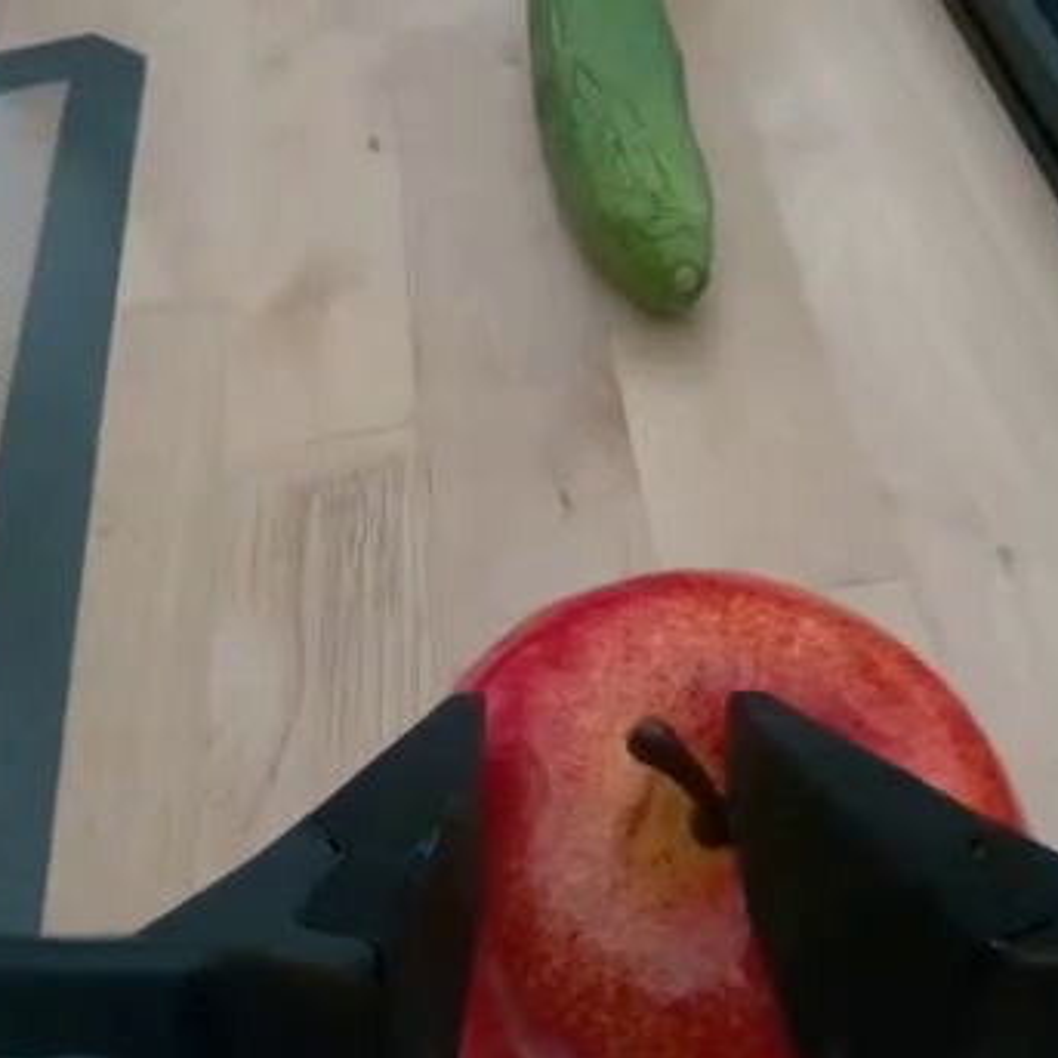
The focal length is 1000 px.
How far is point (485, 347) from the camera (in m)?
0.24
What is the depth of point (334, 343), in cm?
24.8
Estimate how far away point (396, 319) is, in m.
0.25
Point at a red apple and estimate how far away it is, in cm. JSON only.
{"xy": [717, 896], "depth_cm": 9.9}
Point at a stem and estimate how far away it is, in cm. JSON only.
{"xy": [680, 769], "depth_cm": 10.4}
